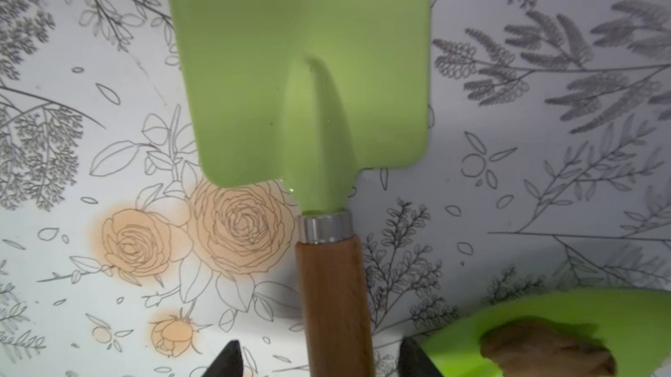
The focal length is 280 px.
**how far is the yellow-handled trowel at (631,316) in front of gripper along the direction its pointing**
0.6 cm

**How far should you strafe to line up with the clean trowel at (303,50)?**
0.5 cm to the left

**In the direction the gripper is pointing, how far off is the clean trowel at (303,50)?**
3.0 cm

**Per the end effector's camera, does it need to go up or down to point at the yellow-handled trowel at (631,316)?**
Up

